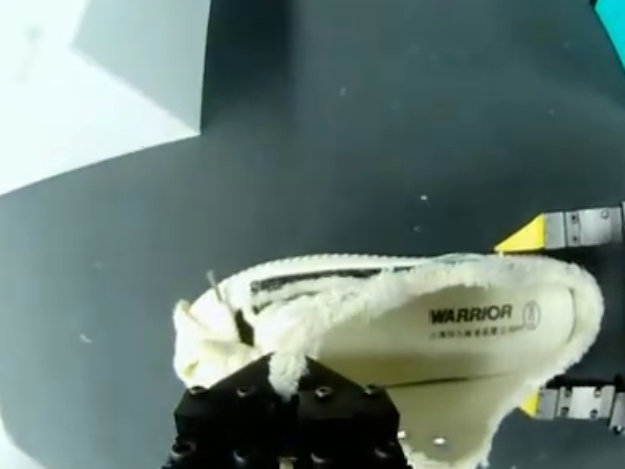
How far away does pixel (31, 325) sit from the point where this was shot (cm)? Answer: 28.6 centimeters
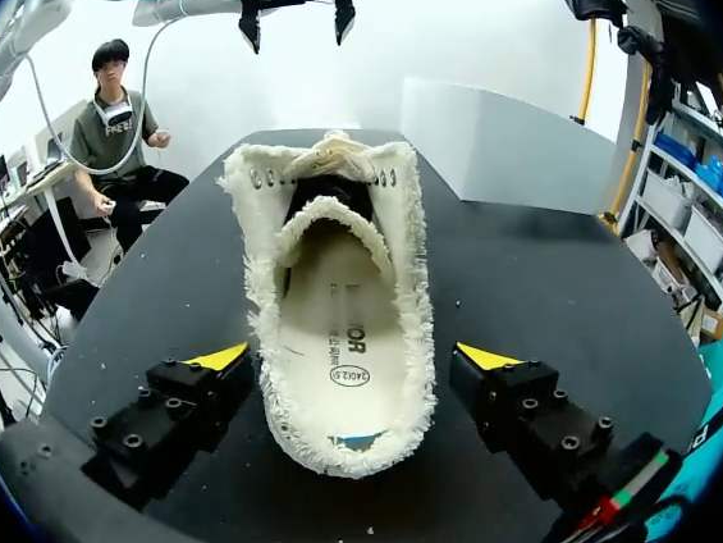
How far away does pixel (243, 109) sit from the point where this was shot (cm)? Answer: 122.0 centimeters
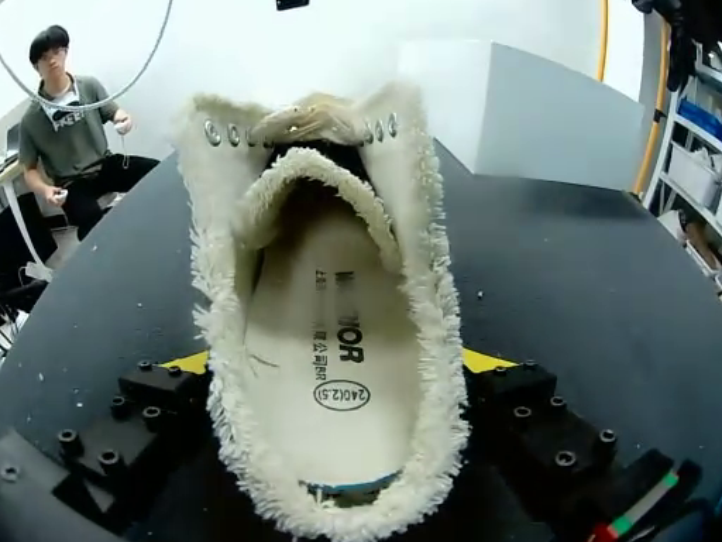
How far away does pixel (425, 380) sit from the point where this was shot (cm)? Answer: 7.6 centimeters
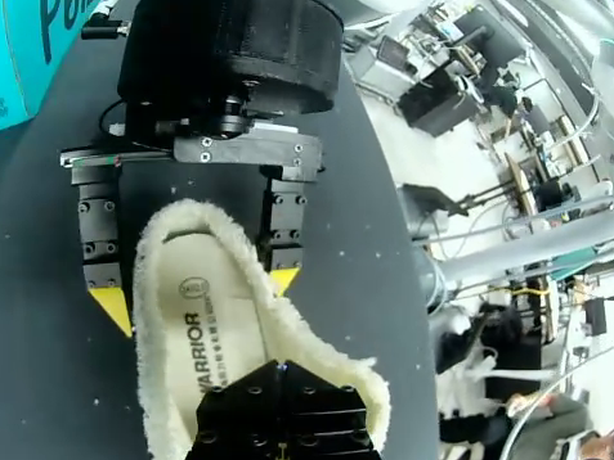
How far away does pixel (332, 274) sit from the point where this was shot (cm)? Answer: 22.8 centimeters
